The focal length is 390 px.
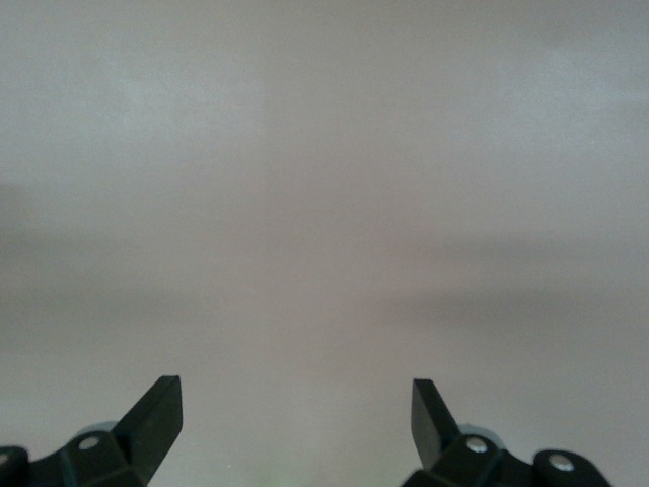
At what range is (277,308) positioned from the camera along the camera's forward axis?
557 mm

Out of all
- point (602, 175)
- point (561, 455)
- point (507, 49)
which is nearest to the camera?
point (561, 455)

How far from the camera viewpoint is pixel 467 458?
0.325 feet

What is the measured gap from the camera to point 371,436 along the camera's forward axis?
599 millimetres

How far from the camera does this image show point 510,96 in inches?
19.36

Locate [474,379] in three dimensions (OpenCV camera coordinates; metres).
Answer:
(0.217, 0.199, 0.576)

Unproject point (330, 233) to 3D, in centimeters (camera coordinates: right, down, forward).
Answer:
(0.4, -1.5, 53.3)

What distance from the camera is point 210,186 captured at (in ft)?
1.708

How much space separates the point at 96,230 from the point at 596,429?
787mm

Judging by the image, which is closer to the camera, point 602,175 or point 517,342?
point 602,175

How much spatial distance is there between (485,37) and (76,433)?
2.656ft

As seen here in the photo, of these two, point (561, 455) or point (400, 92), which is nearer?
point (561, 455)

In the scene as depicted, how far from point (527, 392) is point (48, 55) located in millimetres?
798

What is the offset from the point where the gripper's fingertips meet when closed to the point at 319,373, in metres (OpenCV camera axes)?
(0.000, 0.130, 0.414)

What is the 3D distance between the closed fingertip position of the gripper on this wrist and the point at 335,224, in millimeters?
377

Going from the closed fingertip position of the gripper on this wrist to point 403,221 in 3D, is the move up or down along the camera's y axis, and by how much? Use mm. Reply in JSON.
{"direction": "up", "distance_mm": 91}

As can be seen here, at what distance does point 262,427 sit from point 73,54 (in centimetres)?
57.4

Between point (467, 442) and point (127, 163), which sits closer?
point (467, 442)

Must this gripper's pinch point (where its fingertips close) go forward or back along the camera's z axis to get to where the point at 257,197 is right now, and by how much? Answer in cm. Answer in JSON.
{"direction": "forward", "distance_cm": 35.9}

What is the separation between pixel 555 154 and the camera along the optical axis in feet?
1.661

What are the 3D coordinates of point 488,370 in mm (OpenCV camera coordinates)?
(237, 185, 573)

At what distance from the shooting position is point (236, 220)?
0.530m

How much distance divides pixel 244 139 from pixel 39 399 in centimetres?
50.5

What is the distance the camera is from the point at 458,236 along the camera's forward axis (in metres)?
0.532

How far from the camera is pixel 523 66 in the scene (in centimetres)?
48.3

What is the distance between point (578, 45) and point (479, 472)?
558 millimetres

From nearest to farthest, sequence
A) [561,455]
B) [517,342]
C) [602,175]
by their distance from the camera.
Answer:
[561,455], [602,175], [517,342]
